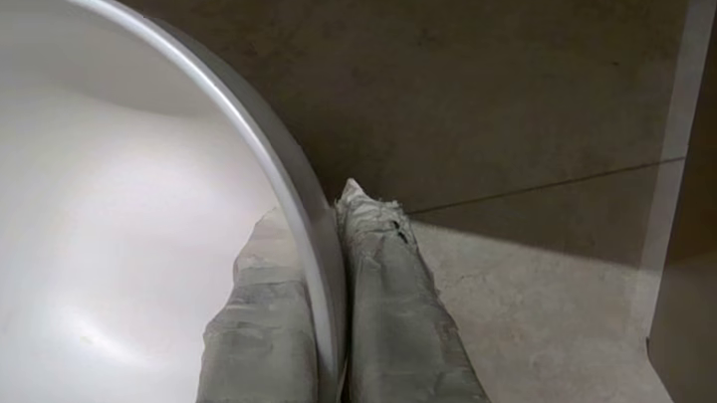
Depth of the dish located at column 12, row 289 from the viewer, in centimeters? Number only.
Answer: 14.9
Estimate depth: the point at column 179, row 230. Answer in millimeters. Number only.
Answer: 154
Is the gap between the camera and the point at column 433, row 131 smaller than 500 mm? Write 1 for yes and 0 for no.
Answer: 0
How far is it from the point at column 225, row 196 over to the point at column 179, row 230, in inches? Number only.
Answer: 0.6
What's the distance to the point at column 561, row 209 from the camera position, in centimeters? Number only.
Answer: 68.8
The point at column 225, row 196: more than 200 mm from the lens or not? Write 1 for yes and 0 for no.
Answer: 0
